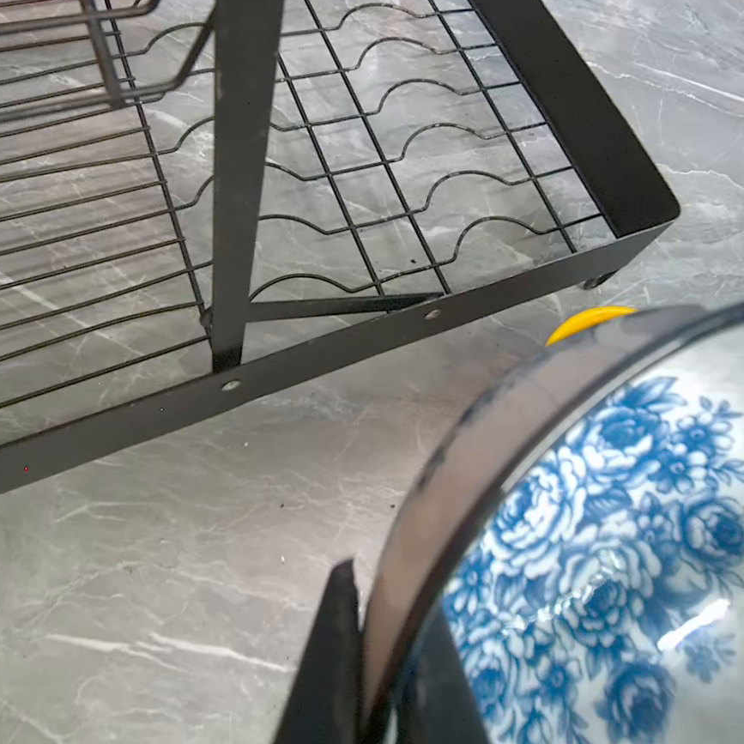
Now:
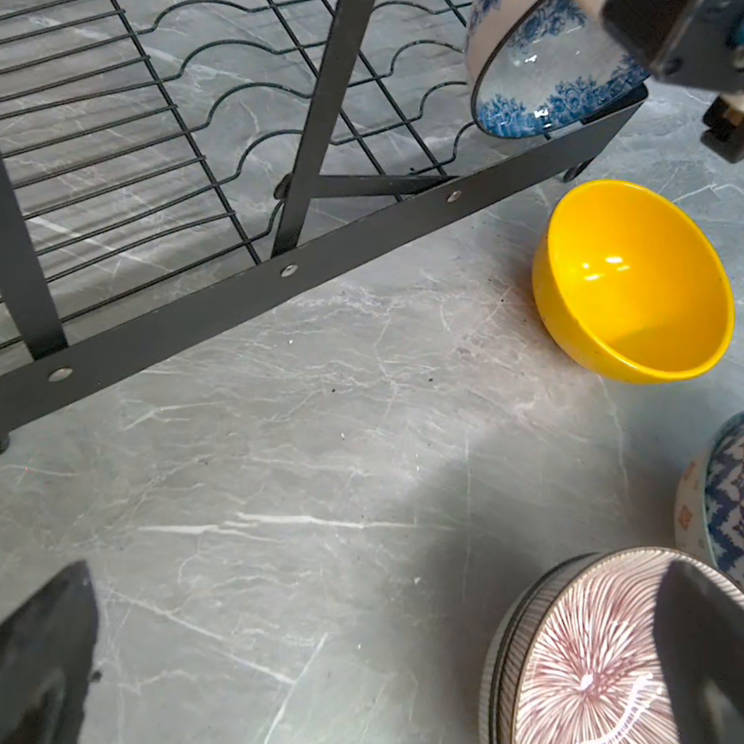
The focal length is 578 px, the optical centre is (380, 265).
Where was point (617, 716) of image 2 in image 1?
out of view
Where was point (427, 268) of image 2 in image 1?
[411, 375]
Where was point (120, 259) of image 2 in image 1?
[89, 337]
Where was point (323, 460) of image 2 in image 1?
[255, 585]
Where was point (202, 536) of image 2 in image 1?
[110, 655]
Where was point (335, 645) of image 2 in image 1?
out of view
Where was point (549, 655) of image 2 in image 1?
out of view
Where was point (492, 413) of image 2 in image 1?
hidden
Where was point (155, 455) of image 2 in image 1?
[80, 555]
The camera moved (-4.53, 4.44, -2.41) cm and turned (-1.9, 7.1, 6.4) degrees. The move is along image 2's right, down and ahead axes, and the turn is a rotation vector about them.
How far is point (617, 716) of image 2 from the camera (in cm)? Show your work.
Match in image 1: out of view, so can't triangulate
Depth by eye: about 23.8 cm
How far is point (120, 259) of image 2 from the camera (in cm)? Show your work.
Match in image 1: (89, 337)
Lens distortion: small
Corrected for the turn = (89, 337) rotated by (1.9, -7.1, -6.4) degrees = (4, 361)
Parallax in x = 4 - 120 = -116 px
Pixels from centre = 4 - 380 = -376 px
Depth = (focal length * move right - pixels from centre * move ahead) / parallax = (578 * (-4.53) - (-376) * (-2.41)) / (-116) = (-2618.34 - 906.16) / (-116) = -3524.5 / (-116) = 30.4 cm
